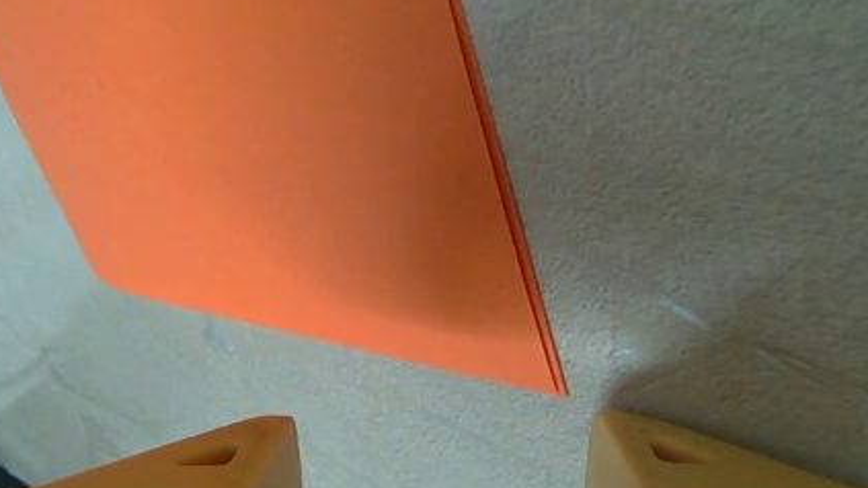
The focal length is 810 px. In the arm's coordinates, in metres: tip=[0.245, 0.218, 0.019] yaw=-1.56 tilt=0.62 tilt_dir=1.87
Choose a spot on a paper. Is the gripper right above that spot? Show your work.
Paper: pixel (202, 21)
Where the gripper would land: (493, 390)
Offset right in the picture ≈ -0.042 m
Offset up in the picture ≈ 0.039 m
Picture right, in the arm's axes = (cos(yaw), sin(yaw)) = (cos(-1.56), sin(-1.56)) = (0.011, -1.000)
Picture up, in the arm's axes = (-sin(yaw), cos(yaw)) = (1.000, 0.011)
Move = offset right × picture right + offset up × picture up = -0.042 × (0.011, -1.000) + 0.039 × (1.000, 0.011) = (0.039, 0.042) m
New position = tip + move = (0.245, 0.218) + (0.039, 0.042) = (0.284, 0.260) m
Length of the move = √(0.039² + 0.042²) = 0.057 m
Lined up (within 0.02 m)? 0.057 ≥ 0.02, so no
